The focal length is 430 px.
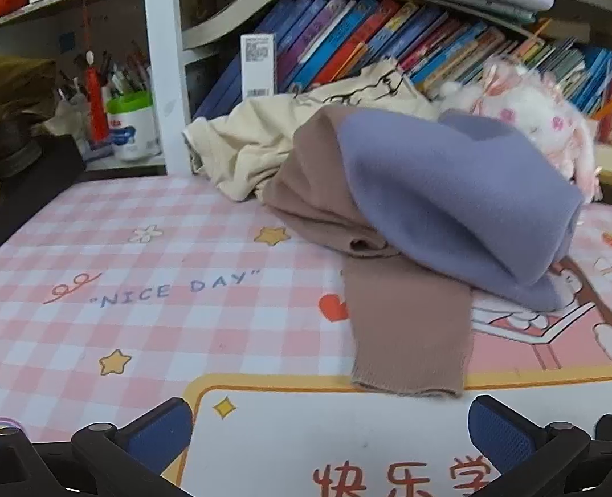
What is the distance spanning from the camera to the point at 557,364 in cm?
26.6

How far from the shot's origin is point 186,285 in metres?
0.359

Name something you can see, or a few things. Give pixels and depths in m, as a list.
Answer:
- dusty mauve-brown knit (408,338): 0.290 m
- pink-and-white checked tablecloth (103,315): 0.328 m

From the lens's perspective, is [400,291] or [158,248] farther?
[158,248]

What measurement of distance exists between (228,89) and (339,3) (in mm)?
201

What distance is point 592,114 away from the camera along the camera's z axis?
19.49 inches

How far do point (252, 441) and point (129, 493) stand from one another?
179 mm

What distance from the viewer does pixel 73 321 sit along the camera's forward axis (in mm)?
322

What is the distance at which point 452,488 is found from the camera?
0.193m

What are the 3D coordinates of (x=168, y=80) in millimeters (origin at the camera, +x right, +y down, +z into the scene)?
(-179, -223, 507)

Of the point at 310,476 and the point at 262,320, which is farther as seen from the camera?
the point at 262,320

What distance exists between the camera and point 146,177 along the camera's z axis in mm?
587

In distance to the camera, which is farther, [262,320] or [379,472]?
[262,320]

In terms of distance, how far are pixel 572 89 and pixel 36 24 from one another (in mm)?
1000

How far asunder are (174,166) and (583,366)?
1.765ft

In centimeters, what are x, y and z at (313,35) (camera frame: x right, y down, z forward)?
(0.6, -29.9, 54.1)

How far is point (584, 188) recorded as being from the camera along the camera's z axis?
0.454 meters

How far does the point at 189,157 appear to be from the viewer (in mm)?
562
